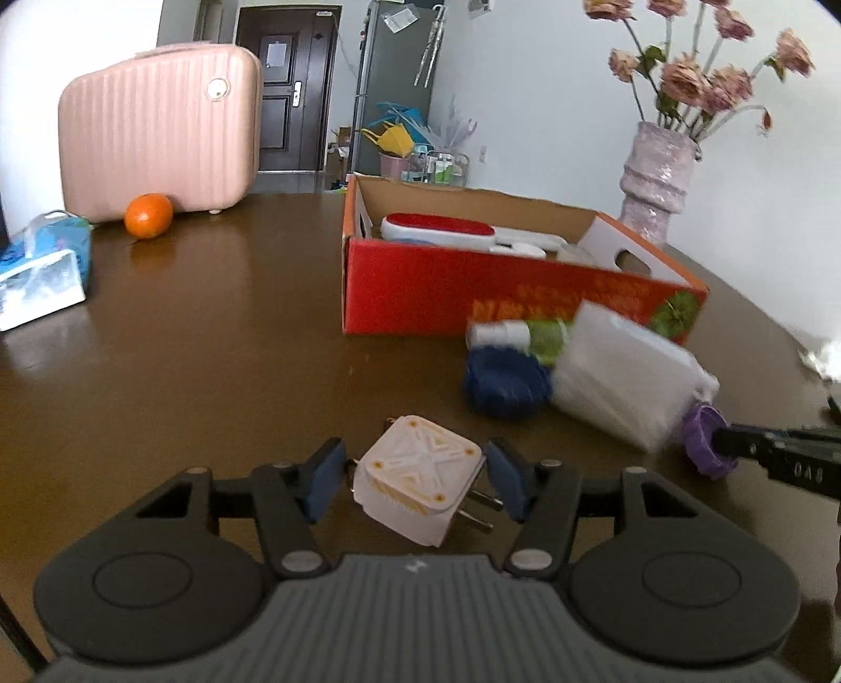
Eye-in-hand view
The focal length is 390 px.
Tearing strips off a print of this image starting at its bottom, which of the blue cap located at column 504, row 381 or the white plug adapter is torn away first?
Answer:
the white plug adapter
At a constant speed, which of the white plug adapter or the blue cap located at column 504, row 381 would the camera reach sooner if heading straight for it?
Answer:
the white plug adapter
